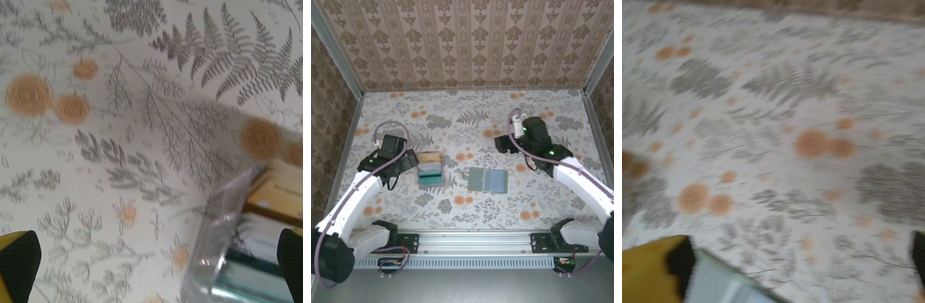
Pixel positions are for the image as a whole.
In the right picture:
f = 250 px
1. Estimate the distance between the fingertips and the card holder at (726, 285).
approx. 8.5 inches
